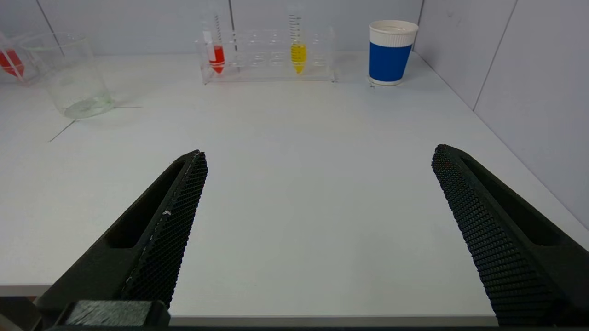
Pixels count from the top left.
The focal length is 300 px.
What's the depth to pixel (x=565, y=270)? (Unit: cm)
Roughly 6.8 centimeters.
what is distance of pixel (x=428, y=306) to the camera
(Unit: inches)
It's roughly 8.5 inches from the lens.
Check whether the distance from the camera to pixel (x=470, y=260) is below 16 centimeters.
no
